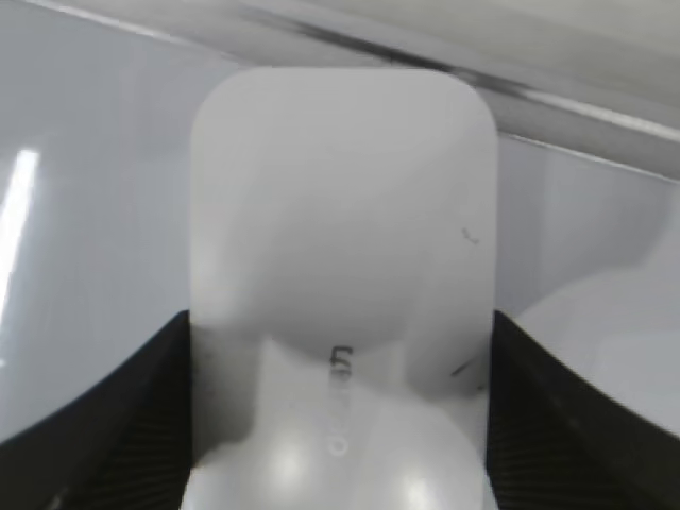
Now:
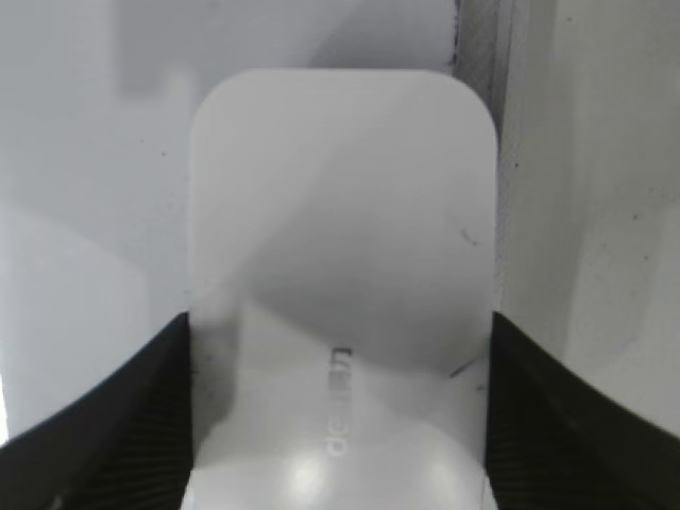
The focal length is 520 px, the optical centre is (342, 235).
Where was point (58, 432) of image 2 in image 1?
on the gripper
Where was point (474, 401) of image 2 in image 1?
moved
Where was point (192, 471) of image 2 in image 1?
moved
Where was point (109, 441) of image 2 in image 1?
on the gripper
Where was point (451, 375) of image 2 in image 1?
moved
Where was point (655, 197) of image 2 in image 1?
out of view
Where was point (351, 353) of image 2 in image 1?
moved
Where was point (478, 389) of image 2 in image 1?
moved
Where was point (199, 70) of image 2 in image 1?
out of view
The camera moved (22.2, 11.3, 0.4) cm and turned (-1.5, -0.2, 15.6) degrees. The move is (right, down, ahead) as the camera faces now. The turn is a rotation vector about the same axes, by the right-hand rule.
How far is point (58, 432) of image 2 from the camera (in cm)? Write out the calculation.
Match in image 1: it moves with the camera, so can't triangulate
Depth by eye ≈ 7.2 cm
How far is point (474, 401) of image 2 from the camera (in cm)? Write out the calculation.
Match in image 1: it moved, so can't triangulate
Depth by eye ≈ 10.5 cm
